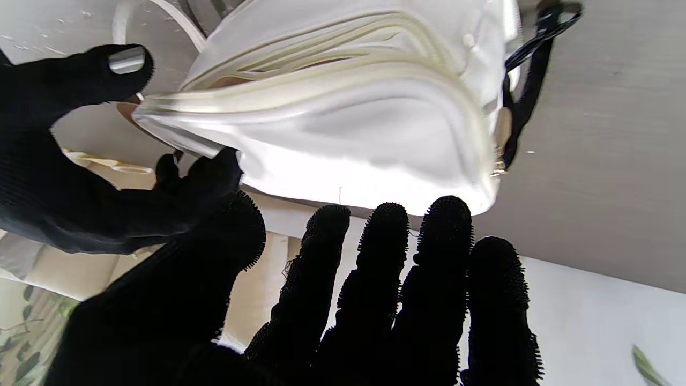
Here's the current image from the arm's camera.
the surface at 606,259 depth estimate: 41 cm
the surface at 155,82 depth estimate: 37 cm
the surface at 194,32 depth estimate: 26 cm
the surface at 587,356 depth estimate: 41 cm
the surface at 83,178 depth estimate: 15 cm
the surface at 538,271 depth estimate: 48 cm
